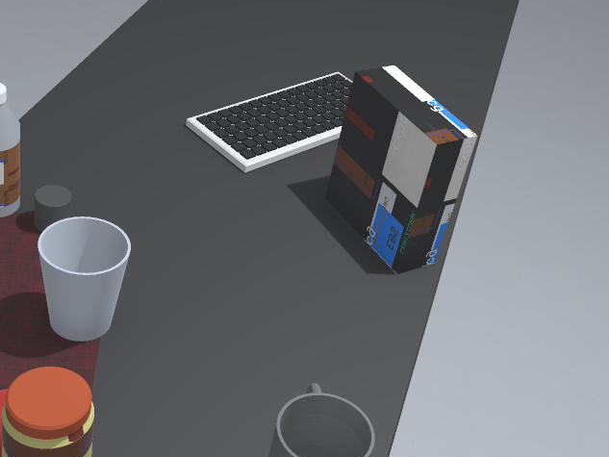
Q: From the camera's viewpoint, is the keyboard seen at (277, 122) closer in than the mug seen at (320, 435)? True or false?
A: false
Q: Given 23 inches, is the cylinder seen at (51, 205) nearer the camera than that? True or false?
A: false
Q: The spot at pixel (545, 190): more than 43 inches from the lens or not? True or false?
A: true
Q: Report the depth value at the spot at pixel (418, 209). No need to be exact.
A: 45 inches.
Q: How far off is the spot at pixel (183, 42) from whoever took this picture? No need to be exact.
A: The spot at pixel (183, 42) sits about 62 inches away.
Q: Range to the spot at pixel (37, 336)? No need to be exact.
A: 40 inches, roughly.
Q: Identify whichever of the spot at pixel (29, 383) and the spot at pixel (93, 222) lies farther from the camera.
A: That's the spot at pixel (93, 222).
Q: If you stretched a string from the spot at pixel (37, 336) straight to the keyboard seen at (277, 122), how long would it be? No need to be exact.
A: Looks like 21 inches.
